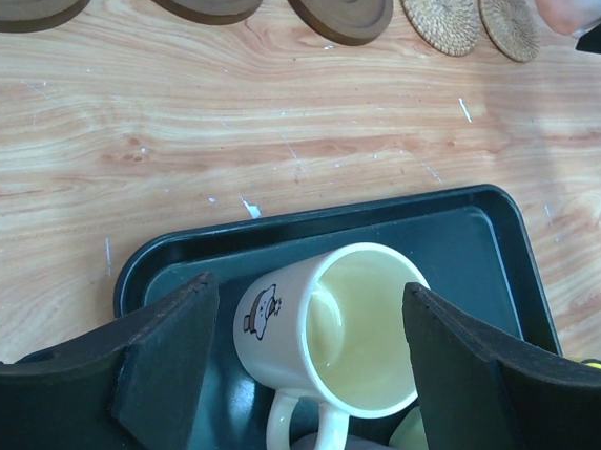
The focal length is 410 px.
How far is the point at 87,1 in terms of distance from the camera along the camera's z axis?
0.26 metres

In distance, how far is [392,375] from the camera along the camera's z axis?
8.27 inches

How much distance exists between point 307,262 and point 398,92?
0.23 meters

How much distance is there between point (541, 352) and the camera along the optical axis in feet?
0.27

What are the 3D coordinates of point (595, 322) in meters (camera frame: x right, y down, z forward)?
(0.317, 0.105, 0.425)

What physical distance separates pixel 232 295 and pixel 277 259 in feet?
0.13

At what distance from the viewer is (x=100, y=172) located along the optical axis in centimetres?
24.2

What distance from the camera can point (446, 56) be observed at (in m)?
0.41

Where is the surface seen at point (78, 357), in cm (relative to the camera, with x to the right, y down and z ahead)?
(-4.1, 2.4, 7.5)

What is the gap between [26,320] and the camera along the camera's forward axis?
0.21 m

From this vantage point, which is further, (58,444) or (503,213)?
(503,213)

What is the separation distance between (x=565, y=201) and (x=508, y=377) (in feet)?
1.52

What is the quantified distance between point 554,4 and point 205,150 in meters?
0.37

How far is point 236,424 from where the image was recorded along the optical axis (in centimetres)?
24.3

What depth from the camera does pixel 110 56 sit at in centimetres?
26.0

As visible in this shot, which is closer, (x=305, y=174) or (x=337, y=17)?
(x=305, y=174)

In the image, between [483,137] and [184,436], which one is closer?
[184,436]
